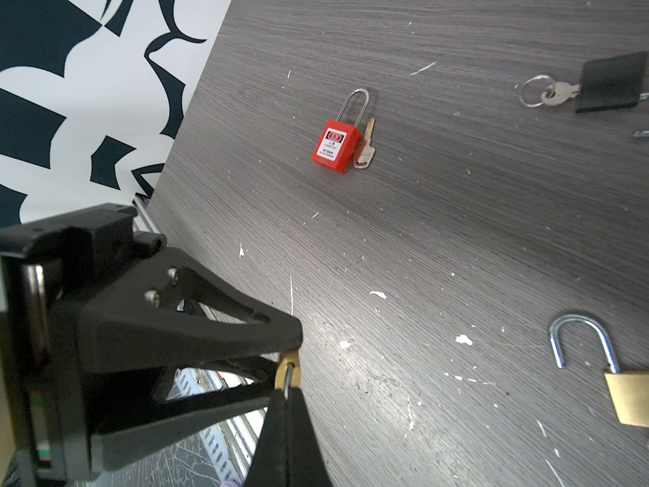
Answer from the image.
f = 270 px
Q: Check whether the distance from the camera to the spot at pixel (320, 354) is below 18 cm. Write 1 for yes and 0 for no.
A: 0
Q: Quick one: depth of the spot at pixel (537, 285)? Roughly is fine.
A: 22 cm
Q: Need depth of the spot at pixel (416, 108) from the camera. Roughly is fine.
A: 29 cm
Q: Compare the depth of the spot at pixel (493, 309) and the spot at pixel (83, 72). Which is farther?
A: the spot at pixel (83, 72)
